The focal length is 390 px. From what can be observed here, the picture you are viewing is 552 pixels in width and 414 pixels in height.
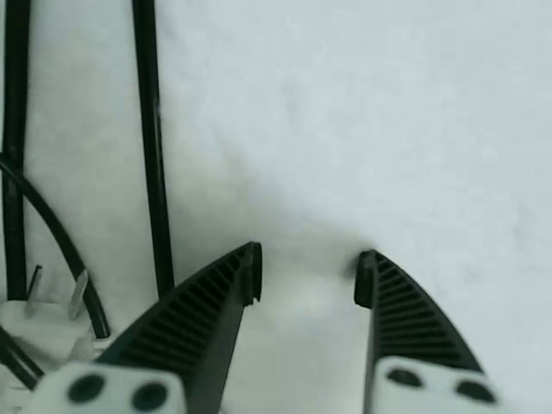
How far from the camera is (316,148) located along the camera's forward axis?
0.445ft

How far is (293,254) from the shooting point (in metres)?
0.149

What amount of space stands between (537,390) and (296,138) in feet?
0.505

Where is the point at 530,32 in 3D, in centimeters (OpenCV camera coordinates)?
(7.8, -5.5, 12.2)

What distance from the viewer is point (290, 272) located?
15.1 centimetres

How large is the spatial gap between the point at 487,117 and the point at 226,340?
0.361 ft

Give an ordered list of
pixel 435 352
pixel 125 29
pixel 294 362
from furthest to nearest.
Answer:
1. pixel 294 362
2. pixel 125 29
3. pixel 435 352

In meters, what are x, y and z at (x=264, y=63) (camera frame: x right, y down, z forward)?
(-0.007, -0.047, 0.127)

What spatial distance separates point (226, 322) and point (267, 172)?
56 millimetres

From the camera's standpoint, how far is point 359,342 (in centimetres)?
16.1

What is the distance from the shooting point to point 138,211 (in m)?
0.140

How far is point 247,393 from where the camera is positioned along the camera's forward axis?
0.564 ft

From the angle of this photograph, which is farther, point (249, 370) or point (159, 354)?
point (249, 370)

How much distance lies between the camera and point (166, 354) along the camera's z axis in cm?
8.4

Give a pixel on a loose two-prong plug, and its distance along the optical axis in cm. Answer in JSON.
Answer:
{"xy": [47, 315], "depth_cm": 13.9}

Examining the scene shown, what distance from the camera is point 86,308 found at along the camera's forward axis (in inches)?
5.73

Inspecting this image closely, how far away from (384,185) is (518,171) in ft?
0.154

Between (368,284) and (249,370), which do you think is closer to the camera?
(368,284)
